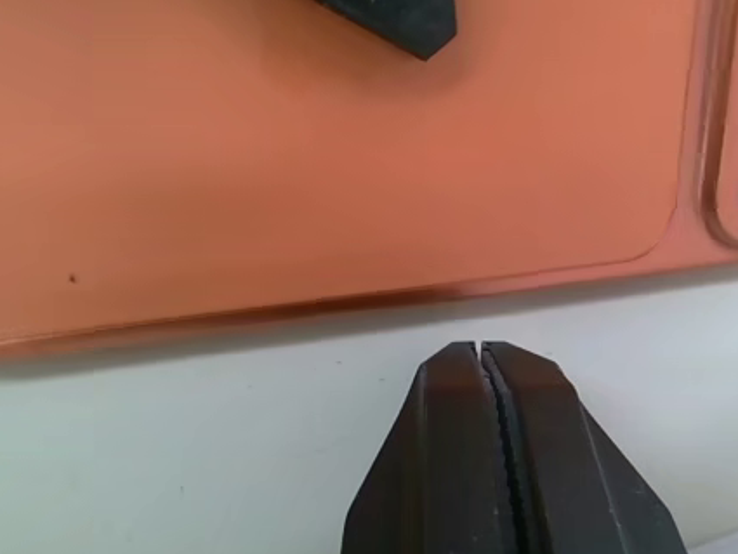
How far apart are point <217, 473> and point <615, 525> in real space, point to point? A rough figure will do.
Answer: 6 centimeters
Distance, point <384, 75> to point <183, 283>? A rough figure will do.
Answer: 4 centimeters
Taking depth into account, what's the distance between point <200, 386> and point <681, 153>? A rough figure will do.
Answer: 9 centimeters
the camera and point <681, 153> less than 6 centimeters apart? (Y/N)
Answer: N
